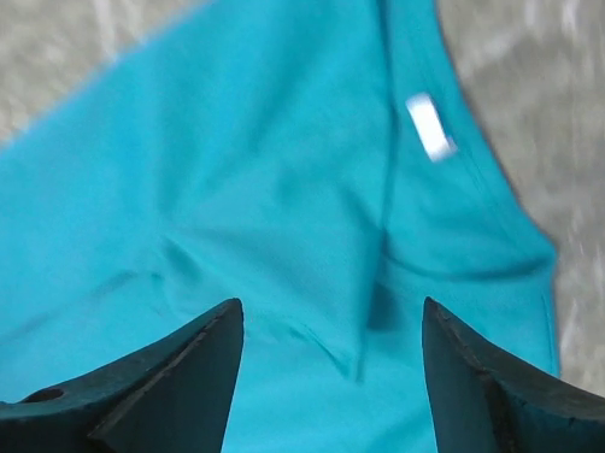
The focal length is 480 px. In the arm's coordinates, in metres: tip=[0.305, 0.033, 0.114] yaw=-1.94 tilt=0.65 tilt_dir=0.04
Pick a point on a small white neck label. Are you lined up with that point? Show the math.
Small white neck label: pixel (438, 146)
Spot straight below the gripper: (397, 233)
Error right in the picture ≈ 0.019 m
Error up in the picture ≈ 0.045 m
Picture right, in the arm's axes = (cos(yaw), sin(yaw)) = (cos(-1.94), sin(-1.94)) = (-0.361, -0.933)
Picture up, in the arm's axes = (-sin(yaw), cos(yaw)) = (0.933, -0.361)
Move = error right × picture right + error up × picture up = 0.019 × (-0.361, -0.933) + 0.045 × (0.933, -0.361) = (0.035, -0.034) m
Goal = tip + move = (0.305, 0.033) + (0.035, -0.034) = (0.340, -0.001) m
Length of the move = √(0.035² + (-0.034)²) = 0.049 m
Lined up (within 0.02 m)? 0.049 ≥ 0.02, so no
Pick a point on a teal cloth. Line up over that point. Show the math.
Teal cloth: pixel (245, 159)
Spot straight below the gripper: (397, 233)
Error right in the picture ≈ -0.084 m
Error up in the picture ≈ 0.036 m
Picture right, in the arm's axes = (cos(yaw), sin(yaw)) = (cos(-1.94), sin(-1.94)) = (-0.361, -0.933)
Picture up, in the arm's axes = (-sin(yaw), cos(yaw)) = (0.933, -0.361)
Move = error right × picture right + error up × picture up = -0.084 × (-0.361, -0.933) + 0.036 × (0.933, -0.361) = (0.064, 0.065) m
Goal = tip + move = (0.305, 0.033) + (0.064, 0.065) = (0.369, 0.098) m
Length of the move = √(0.064² + 0.065²) = 0.091 m
Lined up before moving (within 0.02 m)? 0.091 ≥ 0.02, so no
